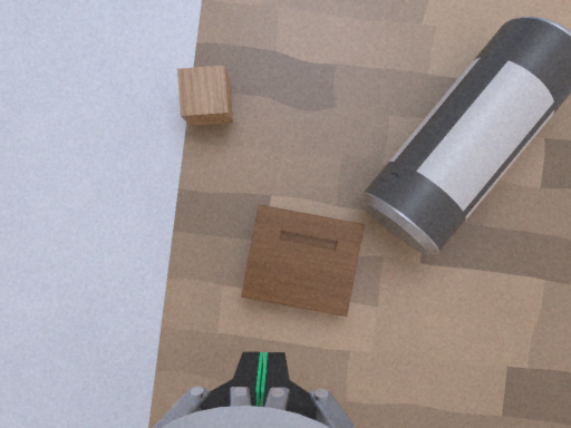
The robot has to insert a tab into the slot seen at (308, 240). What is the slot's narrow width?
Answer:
about 0.6 cm
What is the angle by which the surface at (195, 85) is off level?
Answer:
about 0 deg
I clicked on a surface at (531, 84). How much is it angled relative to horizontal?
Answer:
about 2 deg
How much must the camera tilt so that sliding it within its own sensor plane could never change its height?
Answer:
about 1 deg
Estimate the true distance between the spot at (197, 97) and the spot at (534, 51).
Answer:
about 17.9 cm
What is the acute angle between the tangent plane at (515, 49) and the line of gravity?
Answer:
about 53 deg
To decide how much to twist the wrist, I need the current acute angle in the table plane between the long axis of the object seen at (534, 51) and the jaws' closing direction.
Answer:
about 51 deg
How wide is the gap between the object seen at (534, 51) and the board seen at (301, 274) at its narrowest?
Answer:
about 0.8 cm
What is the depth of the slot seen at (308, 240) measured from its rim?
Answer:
about 0.3 cm
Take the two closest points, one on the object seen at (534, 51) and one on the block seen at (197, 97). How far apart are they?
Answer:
about 8.8 cm
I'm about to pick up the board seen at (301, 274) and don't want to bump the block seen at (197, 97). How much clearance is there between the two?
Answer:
about 5.4 cm
